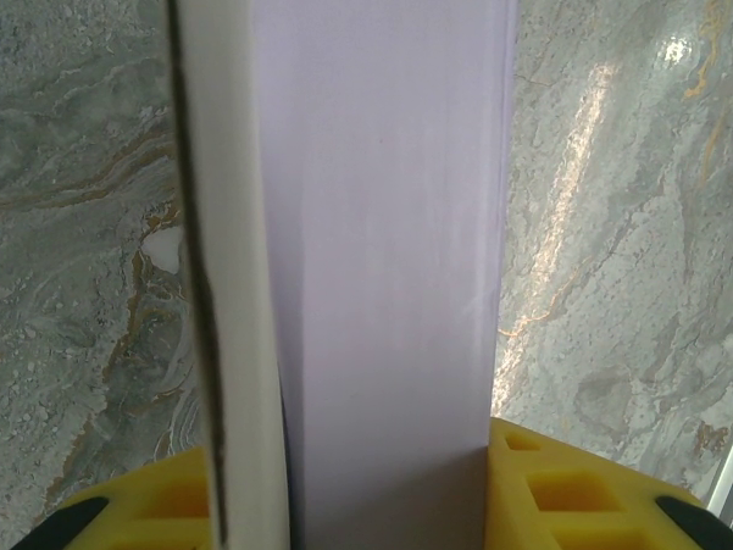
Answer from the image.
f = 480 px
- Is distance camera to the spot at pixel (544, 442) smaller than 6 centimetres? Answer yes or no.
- No
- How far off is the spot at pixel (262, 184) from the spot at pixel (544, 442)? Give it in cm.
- Just about 6.1 centimetres.
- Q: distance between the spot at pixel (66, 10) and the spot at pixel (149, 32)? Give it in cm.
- roughly 3.3 centimetres
